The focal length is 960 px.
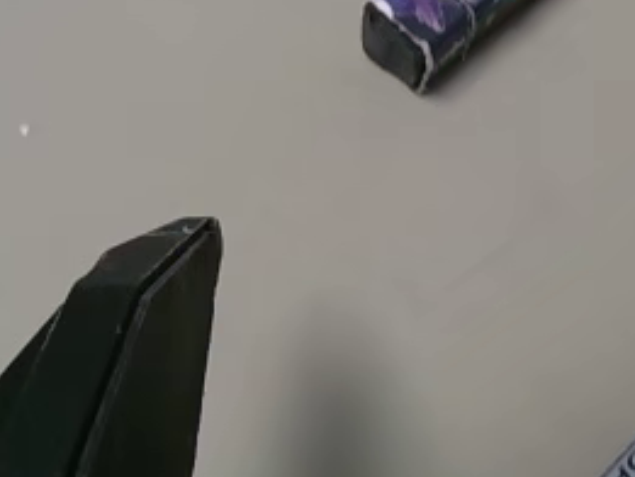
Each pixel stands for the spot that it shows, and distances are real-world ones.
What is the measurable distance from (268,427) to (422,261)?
0.125ft

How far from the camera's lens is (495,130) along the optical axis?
0.177 m

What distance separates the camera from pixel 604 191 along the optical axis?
0.562 feet

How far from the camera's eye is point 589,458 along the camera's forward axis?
15.4 cm

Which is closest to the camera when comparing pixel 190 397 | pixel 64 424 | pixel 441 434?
pixel 64 424

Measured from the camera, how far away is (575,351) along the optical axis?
16.1cm

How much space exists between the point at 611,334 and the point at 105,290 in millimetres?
97

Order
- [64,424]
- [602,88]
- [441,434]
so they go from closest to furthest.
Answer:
[64,424]
[441,434]
[602,88]

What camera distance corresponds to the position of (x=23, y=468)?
78mm

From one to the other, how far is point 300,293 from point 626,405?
0.190 feet

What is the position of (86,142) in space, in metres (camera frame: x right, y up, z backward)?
(-0.041, 0.017, -0.177)

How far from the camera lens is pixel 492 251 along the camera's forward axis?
16.8cm

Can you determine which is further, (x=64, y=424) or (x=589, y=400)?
(x=589, y=400)

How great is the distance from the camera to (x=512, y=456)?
0.155m

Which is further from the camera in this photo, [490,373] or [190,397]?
[490,373]

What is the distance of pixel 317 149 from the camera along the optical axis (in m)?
0.176

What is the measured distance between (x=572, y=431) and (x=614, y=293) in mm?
26

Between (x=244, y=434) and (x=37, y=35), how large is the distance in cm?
8.6

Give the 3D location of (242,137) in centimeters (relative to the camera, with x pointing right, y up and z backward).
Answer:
(-1.3, 1.9, -17.7)

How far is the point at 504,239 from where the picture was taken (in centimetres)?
16.8

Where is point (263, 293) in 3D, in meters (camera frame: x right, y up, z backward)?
(-0.009, -0.009, -0.166)

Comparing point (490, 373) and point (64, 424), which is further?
point (490, 373)

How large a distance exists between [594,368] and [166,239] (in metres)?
0.083
